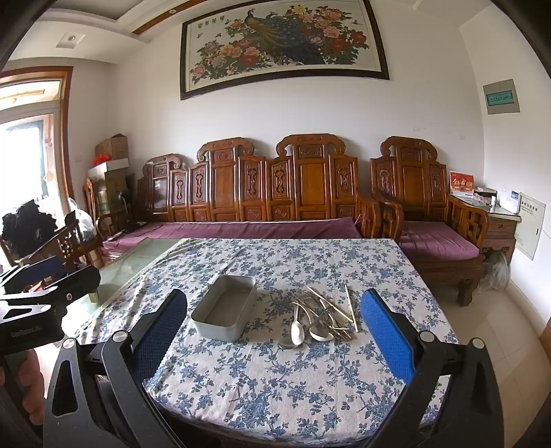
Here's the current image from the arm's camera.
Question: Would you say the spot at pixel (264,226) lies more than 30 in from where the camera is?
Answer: Yes.

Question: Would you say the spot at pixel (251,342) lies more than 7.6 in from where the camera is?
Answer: Yes.

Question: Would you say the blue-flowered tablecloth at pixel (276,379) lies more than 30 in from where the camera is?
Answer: No.

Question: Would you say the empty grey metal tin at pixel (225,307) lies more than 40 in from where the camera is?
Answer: No.

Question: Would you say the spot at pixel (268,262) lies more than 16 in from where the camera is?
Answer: Yes.

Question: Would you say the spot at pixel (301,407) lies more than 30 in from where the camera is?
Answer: No.

